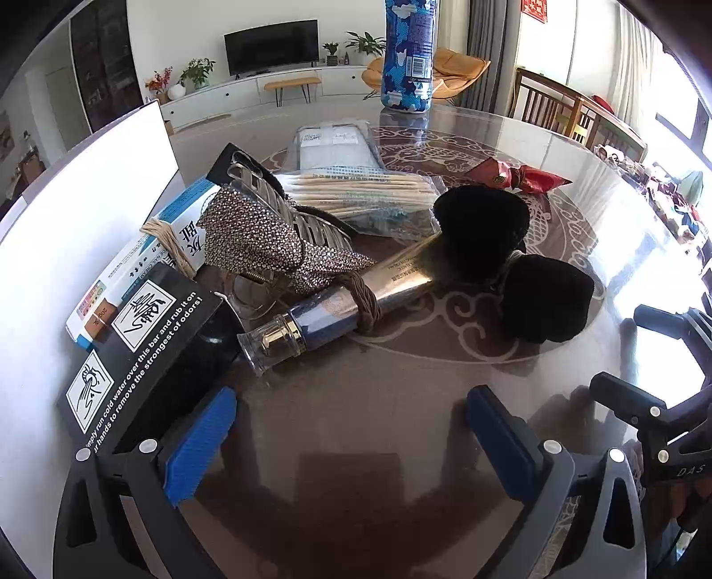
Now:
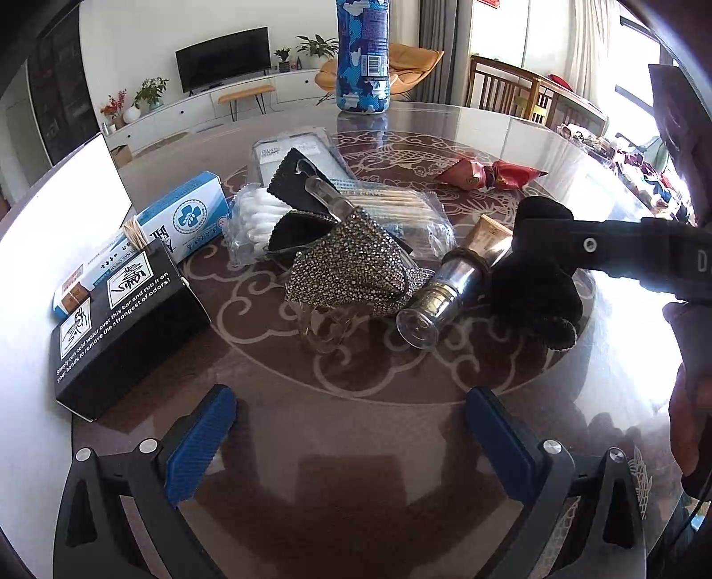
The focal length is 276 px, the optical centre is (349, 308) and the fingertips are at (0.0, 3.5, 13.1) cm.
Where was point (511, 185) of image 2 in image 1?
[535, 189]
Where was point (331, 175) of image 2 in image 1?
[364, 163]
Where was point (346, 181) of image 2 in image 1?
[375, 169]
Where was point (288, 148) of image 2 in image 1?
[329, 135]
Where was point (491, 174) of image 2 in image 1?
[517, 176]
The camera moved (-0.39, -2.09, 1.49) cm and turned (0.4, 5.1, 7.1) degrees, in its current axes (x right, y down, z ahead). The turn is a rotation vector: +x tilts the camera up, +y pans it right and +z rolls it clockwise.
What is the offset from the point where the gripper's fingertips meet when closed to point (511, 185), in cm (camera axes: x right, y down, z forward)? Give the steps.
Same point in image 1: (535, 189)
Lens distortion: too large to triangulate
Depth ≈ 21.1 cm
Right of the camera ≈ 15.4 cm
Down from the camera ≈ -11.8 cm
From the fingertips = (right, down, depth) - fingertips = (15.4, -11.8, 21.1) - (0.0, 3.5, 13.1) = (15.4, -15.3, 8.0) cm
Between the fingers? no
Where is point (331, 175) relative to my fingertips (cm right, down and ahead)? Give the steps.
Same point in image 1: (364, 163)
Lens distortion: too large to triangulate
Depth ≈ 20.9 cm
Right of the camera ≈ -1.5 cm
Down from the camera ≈ -11.0 cm
From the fingertips = (right, down, depth) - fingertips = (-1.5, -11.0, 20.9) - (0.0, 3.5, 13.1) = (-1.5, -14.5, 7.8) cm
Between the fingers? no
